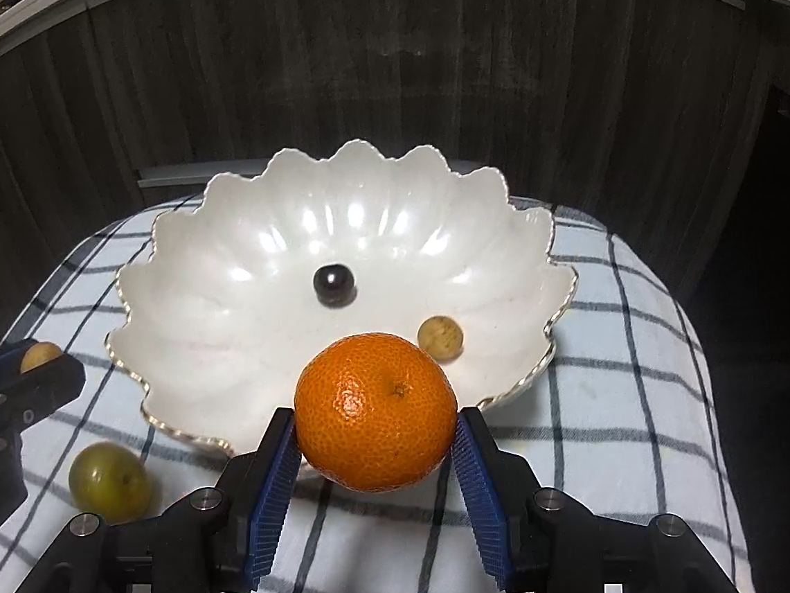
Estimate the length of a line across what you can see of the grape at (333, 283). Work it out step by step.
Actual size ≈ 3.1 cm
Opposite edges: (330, 265), (338, 307)
Size in the image = sqrt((338 - 330)^2 + (307 - 265)^2) = 43 px
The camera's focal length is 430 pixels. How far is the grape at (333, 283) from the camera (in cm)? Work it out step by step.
Depth = focal length * actual size / size in the image = 430 * 3.1 / 43 = 31.0 cm
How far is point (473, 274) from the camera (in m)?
0.303
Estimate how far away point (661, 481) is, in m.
0.185
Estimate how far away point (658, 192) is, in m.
0.530
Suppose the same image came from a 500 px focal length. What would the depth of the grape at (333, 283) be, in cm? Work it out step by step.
Depth = focal length * actual size / size in the image = 500 * 3.1 / 43 = 36.0 cm
